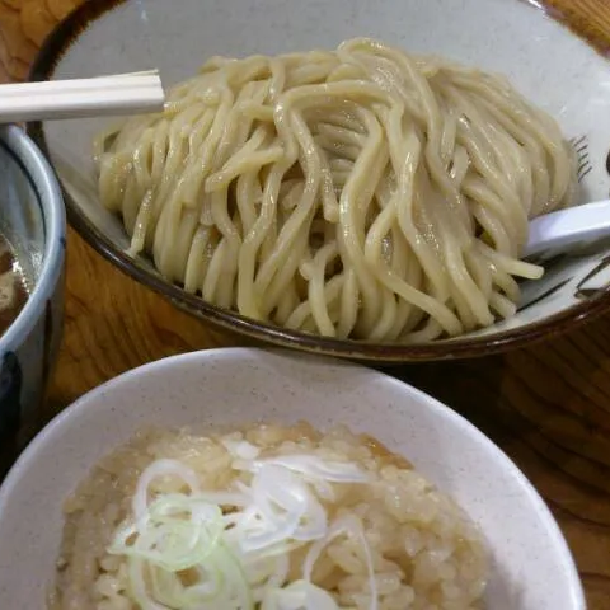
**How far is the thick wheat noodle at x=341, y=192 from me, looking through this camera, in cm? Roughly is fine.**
I'd estimate 47 cm.

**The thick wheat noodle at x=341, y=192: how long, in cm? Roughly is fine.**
I make the thick wheat noodle at x=341, y=192 about 16 cm.

